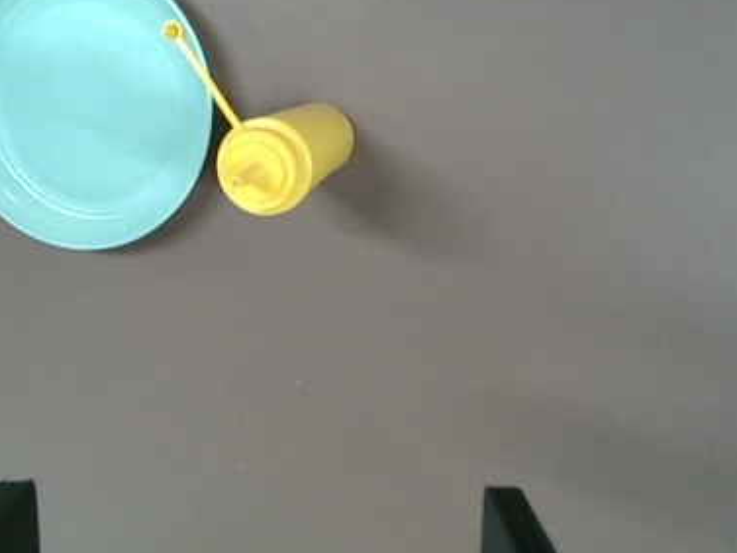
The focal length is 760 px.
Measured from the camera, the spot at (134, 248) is 53.6 cm away.
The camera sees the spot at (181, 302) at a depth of 54.2 cm.
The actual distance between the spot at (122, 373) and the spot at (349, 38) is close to 29.8 cm.
